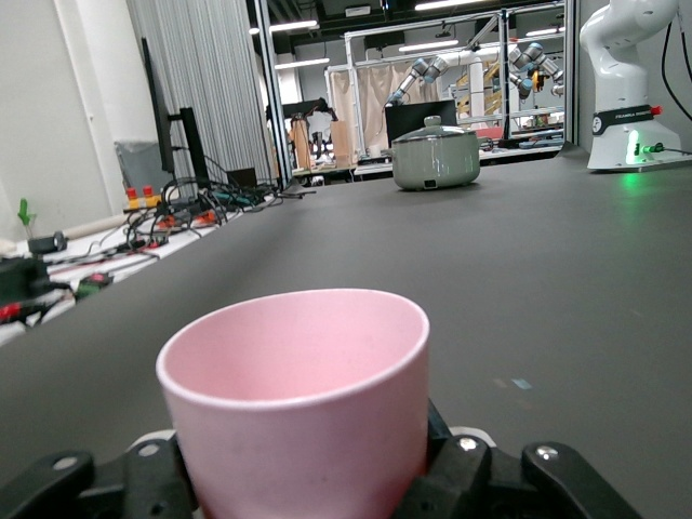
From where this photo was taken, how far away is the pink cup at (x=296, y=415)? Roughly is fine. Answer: The pink cup at (x=296, y=415) sits about 8 centimeters away.
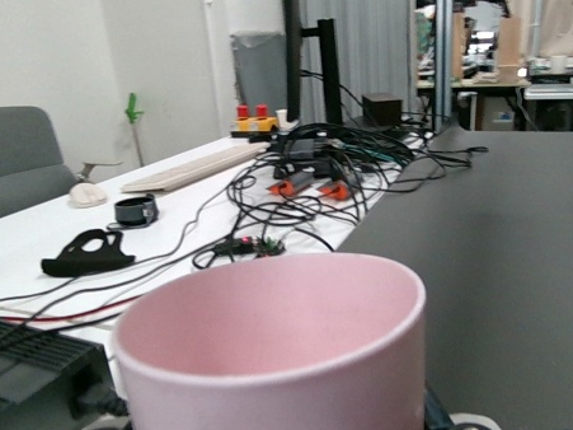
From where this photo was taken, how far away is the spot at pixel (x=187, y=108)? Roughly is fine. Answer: The spot at pixel (x=187, y=108) sits about 256 centimeters away.
